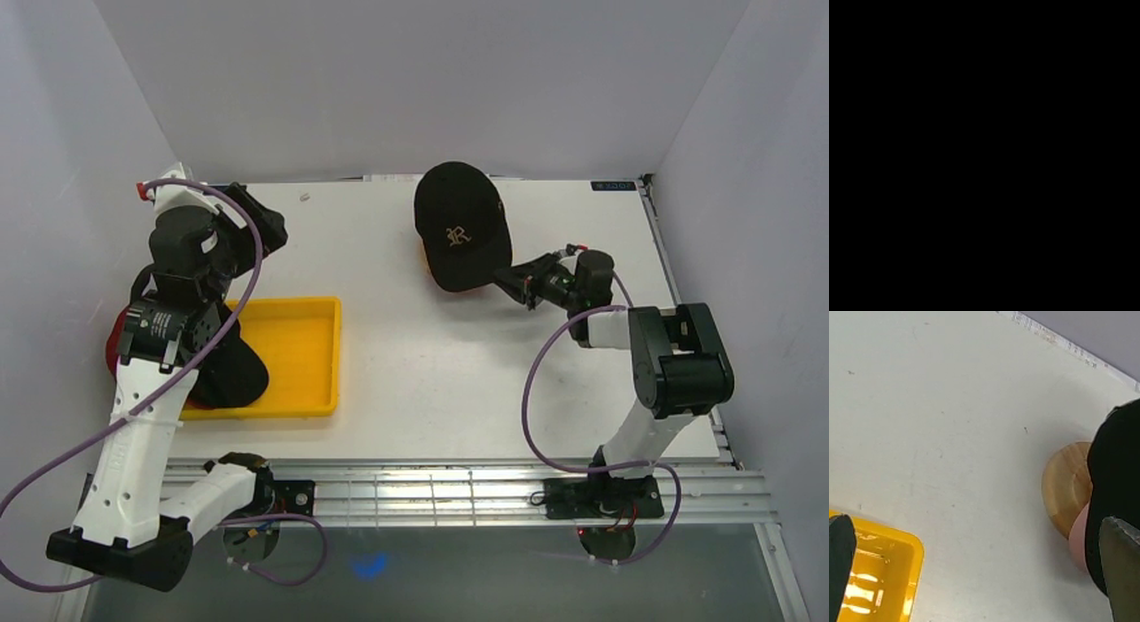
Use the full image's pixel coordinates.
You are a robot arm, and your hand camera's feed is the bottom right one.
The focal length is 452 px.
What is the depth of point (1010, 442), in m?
0.623
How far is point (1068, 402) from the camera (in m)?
0.699
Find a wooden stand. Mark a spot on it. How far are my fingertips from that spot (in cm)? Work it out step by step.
Where the fingertips would meet: at (975, 527), depth ~ 14.9 cm
Wooden stand: at (1063, 485), depth ~ 61.8 cm
Ahead = object depth - fingertip depth = 61.8 - 14.9 = 46.9 cm
Right of the fingertips ~ 10.4 cm
Down from the fingertips ~ -0.6 cm
Straight-line distance = sqrt(ahead**2 + right**2 + down**2) = sqrt(46.9**2 + 10.4**2 + (-0.6)**2) = 48.0 cm
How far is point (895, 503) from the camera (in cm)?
51.9
